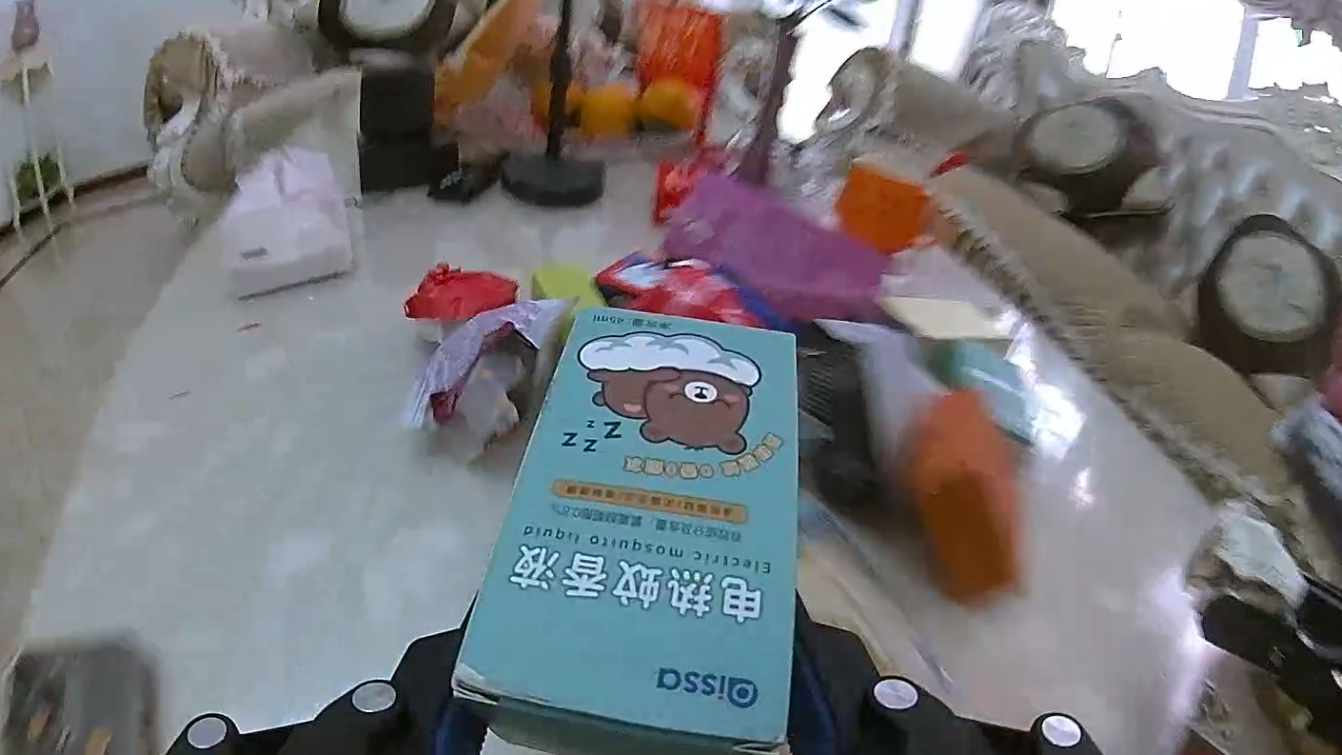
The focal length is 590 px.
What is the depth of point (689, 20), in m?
0.608
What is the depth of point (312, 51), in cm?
131.9
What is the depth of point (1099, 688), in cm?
18.6
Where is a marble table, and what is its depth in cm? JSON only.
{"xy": [252, 437], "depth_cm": 23.8}
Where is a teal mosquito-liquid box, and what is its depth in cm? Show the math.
Location: (649, 532)
Opposite edges: (502, 523), (796, 566)
Size in the image = sqrt((796 - 502)^2 + (566 - 523)^2) = 297 px
Actual size ≈ 4.7 cm
Distance from the camera = focal length * actual size / size in the image = 590 * 4.7 / 297 = 9.3 cm
